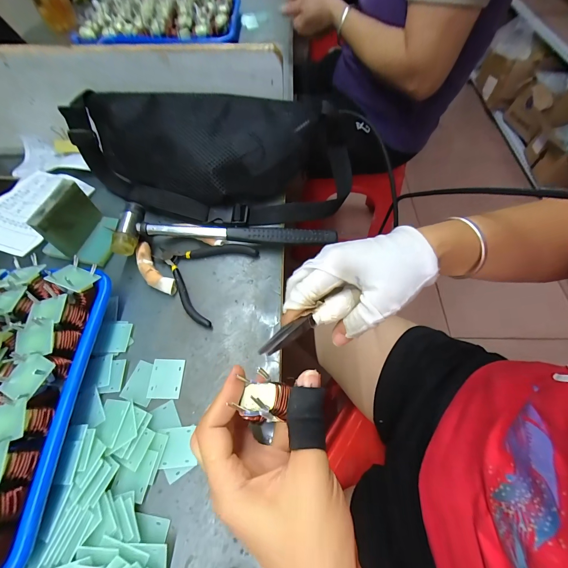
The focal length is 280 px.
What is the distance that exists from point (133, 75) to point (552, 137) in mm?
1678

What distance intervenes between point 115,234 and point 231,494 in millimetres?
271

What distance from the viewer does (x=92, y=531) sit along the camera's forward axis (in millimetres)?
197

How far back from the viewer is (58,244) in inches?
12.12

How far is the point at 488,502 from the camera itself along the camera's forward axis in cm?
22.7

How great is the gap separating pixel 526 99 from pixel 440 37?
1.456m

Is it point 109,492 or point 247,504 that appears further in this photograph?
point 109,492

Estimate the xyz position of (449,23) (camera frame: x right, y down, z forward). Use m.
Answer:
(0.262, -0.412, 0.445)

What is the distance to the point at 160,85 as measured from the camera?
36.0cm

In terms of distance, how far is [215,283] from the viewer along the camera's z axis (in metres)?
0.316

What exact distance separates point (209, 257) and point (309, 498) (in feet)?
0.834

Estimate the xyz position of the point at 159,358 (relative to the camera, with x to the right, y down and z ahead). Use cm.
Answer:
(-12.0, 7.2, 27.0)

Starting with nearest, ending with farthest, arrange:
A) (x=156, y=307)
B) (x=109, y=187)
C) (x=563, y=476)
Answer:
(x=563, y=476) < (x=156, y=307) < (x=109, y=187)

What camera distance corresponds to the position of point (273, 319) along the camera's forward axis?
28.9 centimetres

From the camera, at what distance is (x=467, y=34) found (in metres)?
0.461

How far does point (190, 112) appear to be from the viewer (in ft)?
1.115

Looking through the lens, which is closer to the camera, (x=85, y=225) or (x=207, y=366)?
(x=207, y=366)

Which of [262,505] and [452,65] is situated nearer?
[262,505]

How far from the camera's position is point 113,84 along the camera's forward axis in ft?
1.190

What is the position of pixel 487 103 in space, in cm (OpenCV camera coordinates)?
(111.8, -99.1, 154.5)

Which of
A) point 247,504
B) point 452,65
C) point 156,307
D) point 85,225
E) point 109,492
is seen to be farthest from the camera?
point 452,65

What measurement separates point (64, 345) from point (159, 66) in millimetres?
338

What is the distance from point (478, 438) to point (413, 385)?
0.148 meters
